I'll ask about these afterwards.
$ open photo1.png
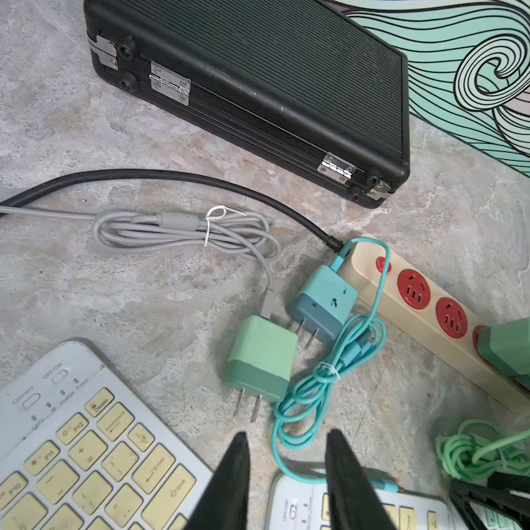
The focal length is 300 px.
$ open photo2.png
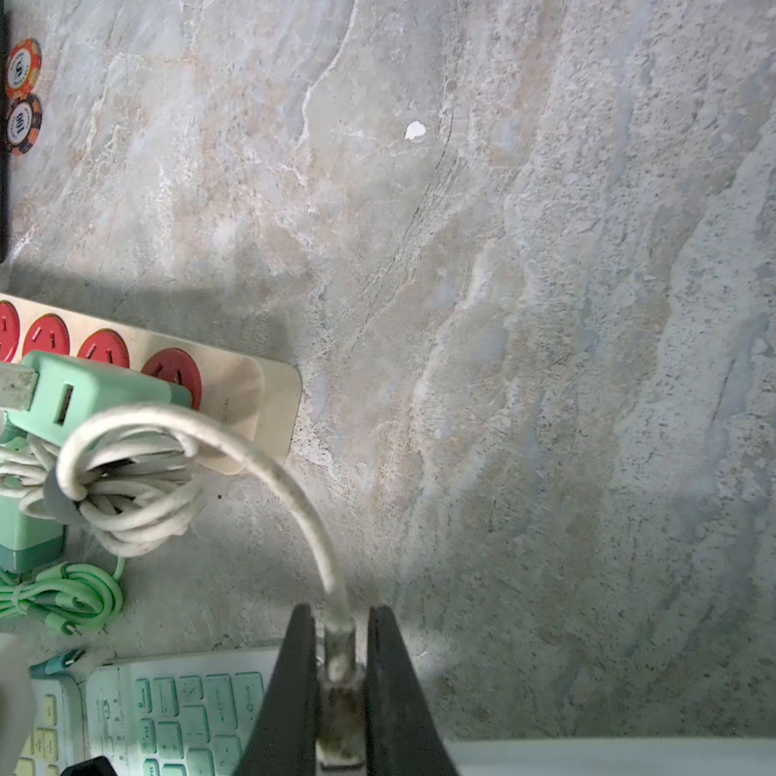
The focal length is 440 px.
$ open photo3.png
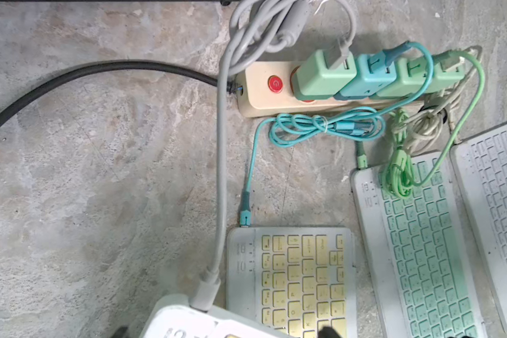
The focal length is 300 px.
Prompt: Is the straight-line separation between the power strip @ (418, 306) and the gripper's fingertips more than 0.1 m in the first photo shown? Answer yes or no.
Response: Yes.

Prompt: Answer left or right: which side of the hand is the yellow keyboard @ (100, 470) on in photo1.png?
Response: Left.

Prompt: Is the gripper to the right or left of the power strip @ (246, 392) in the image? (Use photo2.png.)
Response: Right.

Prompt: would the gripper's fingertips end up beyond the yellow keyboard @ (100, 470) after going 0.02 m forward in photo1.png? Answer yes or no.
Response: No.

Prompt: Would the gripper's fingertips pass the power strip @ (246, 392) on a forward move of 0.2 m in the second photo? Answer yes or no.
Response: Yes.

